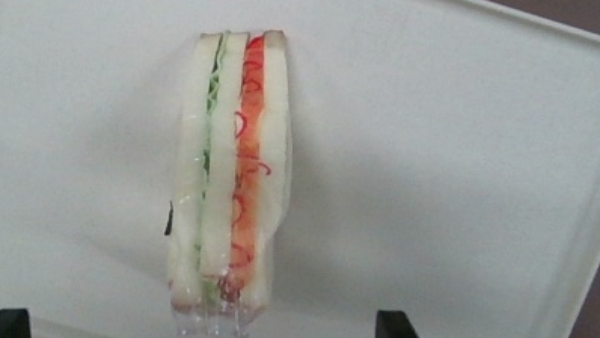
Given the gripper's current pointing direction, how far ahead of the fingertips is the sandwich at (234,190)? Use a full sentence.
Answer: Only counting the approach direction, the sandwich at (234,190) is forward of the fingertip plane by 9.4 centimeters.
